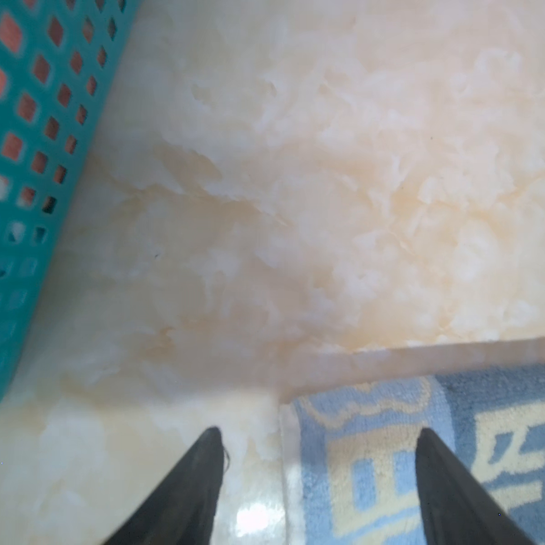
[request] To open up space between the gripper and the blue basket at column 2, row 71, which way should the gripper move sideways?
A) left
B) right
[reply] B) right
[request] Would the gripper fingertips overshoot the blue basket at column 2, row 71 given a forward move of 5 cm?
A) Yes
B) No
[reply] A) Yes
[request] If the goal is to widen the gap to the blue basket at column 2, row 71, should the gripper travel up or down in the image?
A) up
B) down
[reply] B) down
